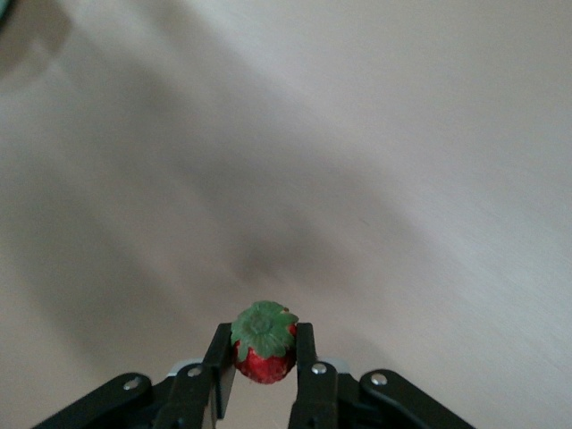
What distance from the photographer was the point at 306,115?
23.0 centimetres

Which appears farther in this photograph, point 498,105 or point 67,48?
point 67,48

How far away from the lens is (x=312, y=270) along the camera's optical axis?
0.231m

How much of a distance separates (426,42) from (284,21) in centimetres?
9.4

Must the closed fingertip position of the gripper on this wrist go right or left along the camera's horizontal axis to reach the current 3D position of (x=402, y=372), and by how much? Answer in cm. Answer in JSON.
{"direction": "right", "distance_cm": 8.3}

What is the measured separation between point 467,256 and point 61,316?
0.316 m

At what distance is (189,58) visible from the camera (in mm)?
255

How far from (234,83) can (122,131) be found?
0.329 ft

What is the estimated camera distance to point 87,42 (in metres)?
0.281

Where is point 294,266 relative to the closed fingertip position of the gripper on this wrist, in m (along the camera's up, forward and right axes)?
(0.025, 0.070, 0.015)

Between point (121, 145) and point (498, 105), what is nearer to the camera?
point (498, 105)

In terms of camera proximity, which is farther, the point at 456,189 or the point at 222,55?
the point at 222,55

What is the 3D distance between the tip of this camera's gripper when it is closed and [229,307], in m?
0.090

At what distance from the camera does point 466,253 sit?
0.207 m

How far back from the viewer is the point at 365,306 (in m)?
0.222

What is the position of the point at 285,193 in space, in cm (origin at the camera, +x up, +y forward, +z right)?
(1.5, 23.5, -0.2)

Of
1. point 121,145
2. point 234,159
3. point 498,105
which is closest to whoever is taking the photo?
point 498,105

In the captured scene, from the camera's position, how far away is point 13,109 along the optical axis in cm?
30.3

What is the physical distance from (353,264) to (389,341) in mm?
53

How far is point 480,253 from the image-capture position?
205 mm

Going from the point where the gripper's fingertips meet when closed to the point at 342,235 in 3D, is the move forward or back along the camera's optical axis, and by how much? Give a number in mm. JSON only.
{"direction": "forward", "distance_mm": 62}

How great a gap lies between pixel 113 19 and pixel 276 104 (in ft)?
0.519

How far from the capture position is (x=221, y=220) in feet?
0.816

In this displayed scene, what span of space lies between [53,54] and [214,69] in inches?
6.12

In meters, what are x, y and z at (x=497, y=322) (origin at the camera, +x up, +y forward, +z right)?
(-0.063, 0.203, 0.124)

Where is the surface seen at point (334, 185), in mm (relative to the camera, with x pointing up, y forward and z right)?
(20, 226, 30)

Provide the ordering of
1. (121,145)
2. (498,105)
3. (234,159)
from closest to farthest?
(498,105) → (234,159) → (121,145)
